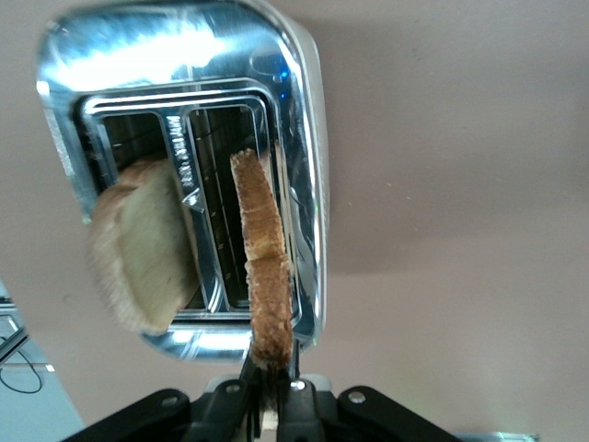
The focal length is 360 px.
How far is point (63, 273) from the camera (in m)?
0.487
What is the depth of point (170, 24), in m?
0.170
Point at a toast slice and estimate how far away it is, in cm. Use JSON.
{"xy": [261, 267], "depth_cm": 11.5}
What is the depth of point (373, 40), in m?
0.329
